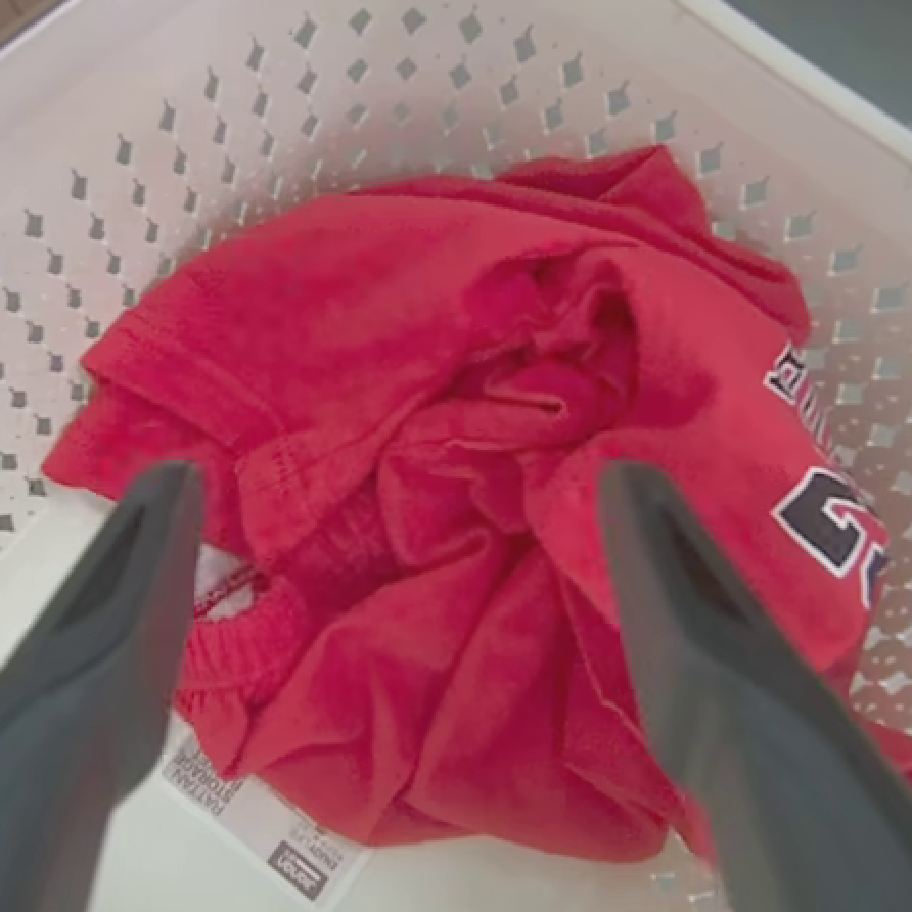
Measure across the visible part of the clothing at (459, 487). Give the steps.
Actual span ≈ 16.5 cm
Edges: (358, 193), (587, 855)
Span in the image = √((587 - 358)² + (855 - 193)²) = 700 px
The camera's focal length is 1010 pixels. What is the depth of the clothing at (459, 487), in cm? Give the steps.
Distance = focal length · actual span / span in the image = 1010 · 16.5 / 700 = 23.8 cm
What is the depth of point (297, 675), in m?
0.244
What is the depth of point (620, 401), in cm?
21.2
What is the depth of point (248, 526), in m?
0.254
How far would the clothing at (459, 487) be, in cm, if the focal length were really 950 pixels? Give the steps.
Distance = focal length · actual span / span in the image = 950 · 16.5 / 700 = 22.4 cm
